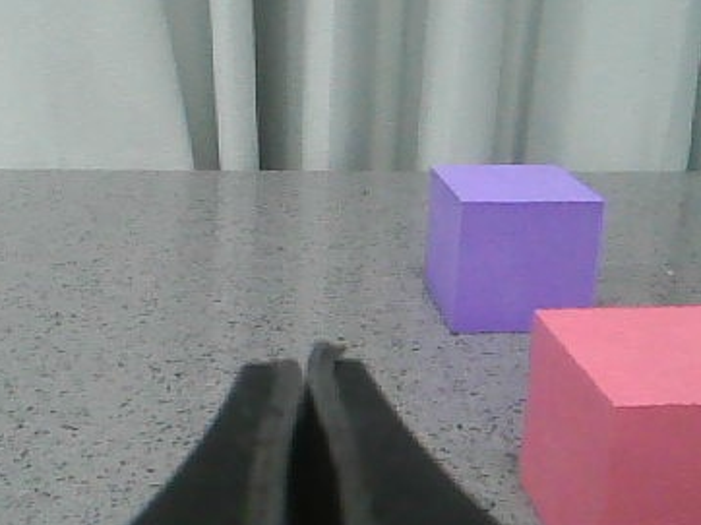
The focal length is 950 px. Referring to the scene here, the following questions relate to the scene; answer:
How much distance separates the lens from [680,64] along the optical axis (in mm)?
666

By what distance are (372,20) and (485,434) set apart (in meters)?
0.40

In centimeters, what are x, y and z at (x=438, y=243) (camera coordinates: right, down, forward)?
(4.0, -0.9, 43.7)

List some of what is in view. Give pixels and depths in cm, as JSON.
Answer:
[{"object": "pink-red cube", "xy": [676, 446], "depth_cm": 24.4}]

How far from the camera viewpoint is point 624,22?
25.99 inches

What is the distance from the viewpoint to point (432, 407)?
353 mm

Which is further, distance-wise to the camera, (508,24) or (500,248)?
(508,24)

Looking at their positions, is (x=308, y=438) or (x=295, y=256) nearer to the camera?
(x=308, y=438)

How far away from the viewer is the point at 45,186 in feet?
1.98

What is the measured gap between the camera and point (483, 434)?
33.7 centimetres

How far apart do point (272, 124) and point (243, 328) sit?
29.3 centimetres

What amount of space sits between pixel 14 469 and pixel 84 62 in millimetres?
382

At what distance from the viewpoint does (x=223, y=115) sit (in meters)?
0.65

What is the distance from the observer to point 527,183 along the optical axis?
426mm

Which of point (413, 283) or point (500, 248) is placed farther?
point (413, 283)

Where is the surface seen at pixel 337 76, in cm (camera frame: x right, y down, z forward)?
(-0.9, -12.9, 65.0)

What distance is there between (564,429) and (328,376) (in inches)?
6.84

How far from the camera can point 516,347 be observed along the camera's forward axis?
15.93 inches
